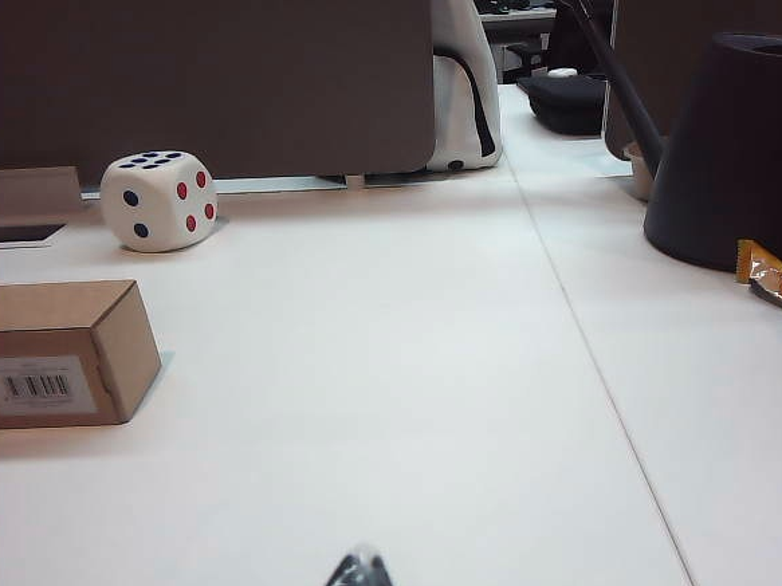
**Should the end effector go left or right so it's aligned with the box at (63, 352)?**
Left.

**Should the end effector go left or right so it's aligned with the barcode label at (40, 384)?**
Left.

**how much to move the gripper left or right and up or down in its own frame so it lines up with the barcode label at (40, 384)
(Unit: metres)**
Left 0.216 m, down 0.137 m.

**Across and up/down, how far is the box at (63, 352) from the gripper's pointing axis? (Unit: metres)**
Left 0.197 m, down 0.115 m.

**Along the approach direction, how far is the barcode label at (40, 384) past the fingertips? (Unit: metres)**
0.218 m.

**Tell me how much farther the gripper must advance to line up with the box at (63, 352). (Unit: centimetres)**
22.0 cm.

